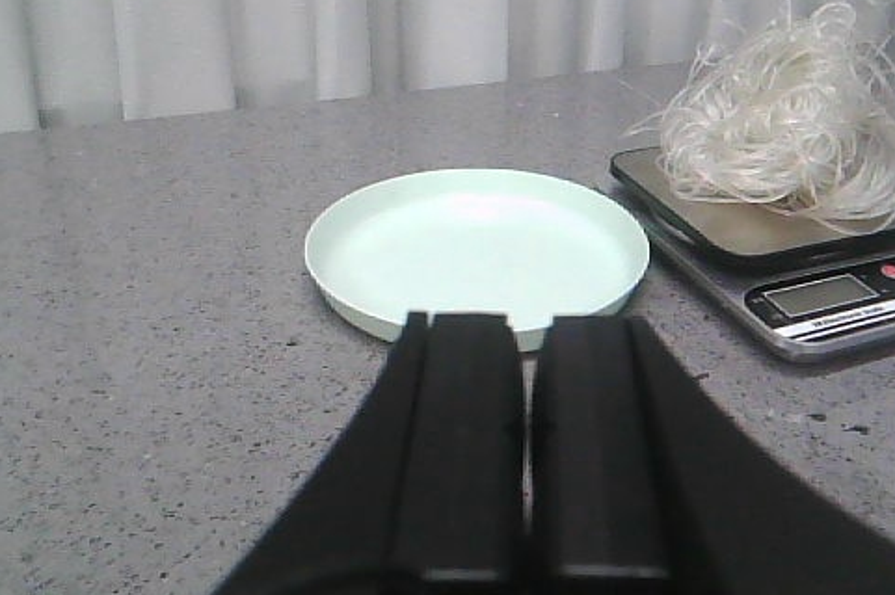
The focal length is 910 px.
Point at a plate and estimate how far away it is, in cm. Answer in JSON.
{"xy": [525, 246], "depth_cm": 52.0}
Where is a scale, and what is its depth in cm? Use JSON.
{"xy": [819, 292], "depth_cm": 44.7}
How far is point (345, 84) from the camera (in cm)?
76.4
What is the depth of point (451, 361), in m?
0.10
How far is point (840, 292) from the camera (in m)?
0.45
